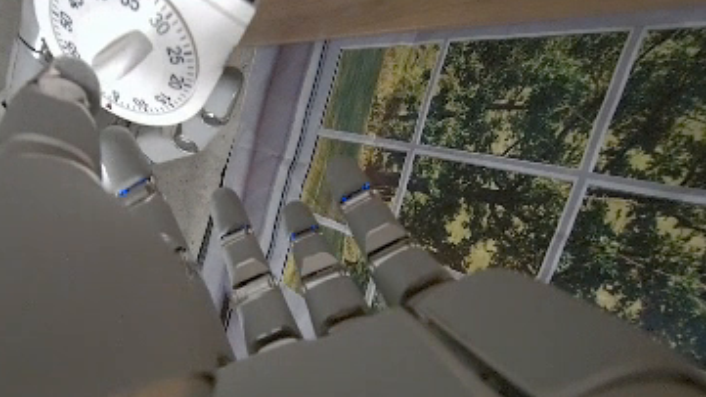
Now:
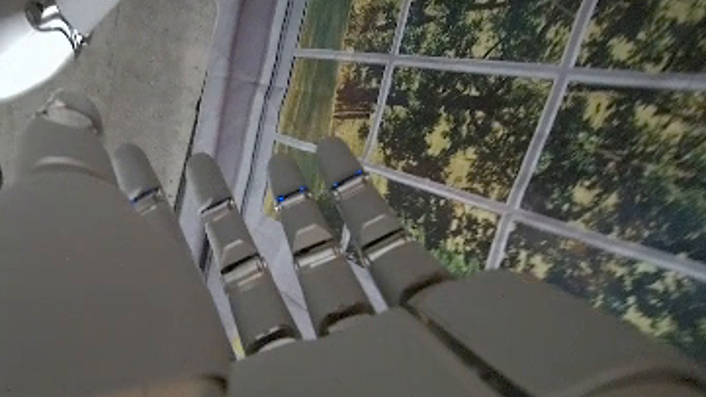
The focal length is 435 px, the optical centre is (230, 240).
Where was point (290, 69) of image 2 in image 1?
[313, 147]
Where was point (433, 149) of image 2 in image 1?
[453, 237]
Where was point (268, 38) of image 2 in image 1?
[294, 116]
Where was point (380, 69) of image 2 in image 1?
[401, 156]
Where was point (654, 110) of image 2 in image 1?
[675, 222]
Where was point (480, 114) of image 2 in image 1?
[499, 208]
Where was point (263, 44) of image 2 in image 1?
[288, 121]
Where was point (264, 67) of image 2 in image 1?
[289, 143]
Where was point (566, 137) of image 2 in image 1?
[587, 239]
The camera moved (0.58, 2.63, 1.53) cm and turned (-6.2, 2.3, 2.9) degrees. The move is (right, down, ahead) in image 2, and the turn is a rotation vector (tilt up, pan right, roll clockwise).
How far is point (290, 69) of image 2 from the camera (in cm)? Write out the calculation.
Match in image 1: (313, 147)
Lens distortion: small, but non-square pixels can throw off triangulation
Depth ≈ 72.4 cm
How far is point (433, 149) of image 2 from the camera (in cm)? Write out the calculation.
Match in image 1: (453, 237)
Lens distortion: small, but non-square pixels can throw off triangulation
Depth ≈ 52.1 cm
